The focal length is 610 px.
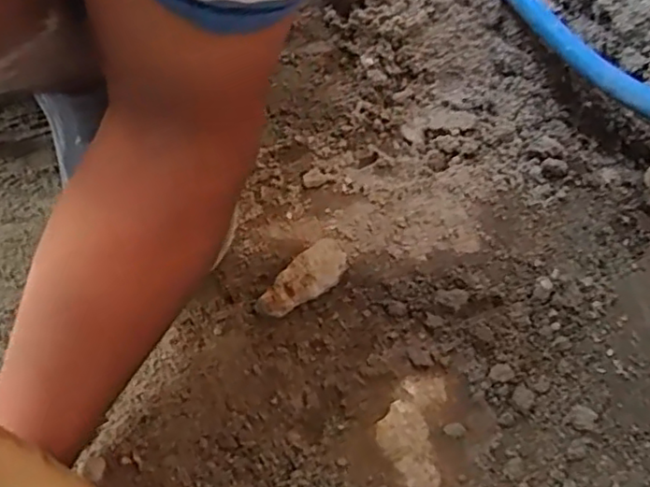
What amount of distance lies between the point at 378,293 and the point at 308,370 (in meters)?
0.073

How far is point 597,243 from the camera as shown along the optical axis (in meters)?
0.441

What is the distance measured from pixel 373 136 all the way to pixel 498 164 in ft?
0.342

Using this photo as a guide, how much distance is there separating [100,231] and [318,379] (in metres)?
0.171

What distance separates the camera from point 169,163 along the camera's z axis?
30.5 cm

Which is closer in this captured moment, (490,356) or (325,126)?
(490,356)

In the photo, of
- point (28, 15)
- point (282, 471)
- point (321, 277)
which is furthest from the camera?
point (321, 277)

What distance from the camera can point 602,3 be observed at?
43.9 cm

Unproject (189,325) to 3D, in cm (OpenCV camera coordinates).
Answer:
(-9.2, 5.7, 42.9)

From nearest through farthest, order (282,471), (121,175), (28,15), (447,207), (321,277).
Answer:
(28,15)
(121,175)
(282,471)
(321,277)
(447,207)

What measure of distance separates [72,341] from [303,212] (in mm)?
195

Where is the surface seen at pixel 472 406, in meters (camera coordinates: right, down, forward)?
(0.098, 0.108, 0.392)

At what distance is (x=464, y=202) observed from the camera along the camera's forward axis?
1.531 feet

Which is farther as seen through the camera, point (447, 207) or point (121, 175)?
point (447, 207)

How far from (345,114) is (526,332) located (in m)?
0.231

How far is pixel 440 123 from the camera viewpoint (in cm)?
50.1

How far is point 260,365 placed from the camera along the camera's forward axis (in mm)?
416

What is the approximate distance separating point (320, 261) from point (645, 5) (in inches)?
11.69

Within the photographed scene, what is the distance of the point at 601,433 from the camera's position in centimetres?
37.6

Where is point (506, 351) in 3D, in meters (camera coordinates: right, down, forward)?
(0.125, 0.075, 0.406)

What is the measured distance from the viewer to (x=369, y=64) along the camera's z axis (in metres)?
0.532

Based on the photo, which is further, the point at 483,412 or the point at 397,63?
the point at 397,63

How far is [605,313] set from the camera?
0.409m
